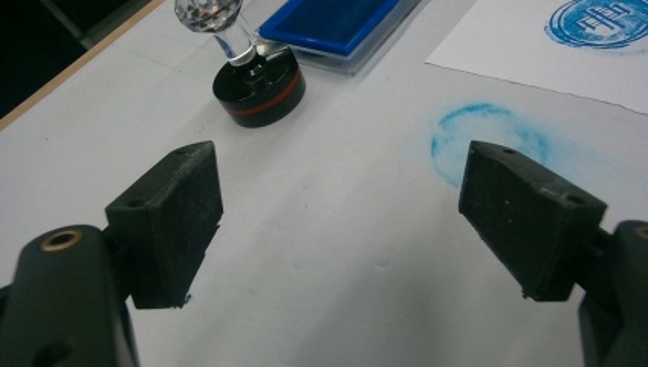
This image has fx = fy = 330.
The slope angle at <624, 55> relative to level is 1°.
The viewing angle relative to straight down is 39°.
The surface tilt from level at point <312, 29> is 2°.
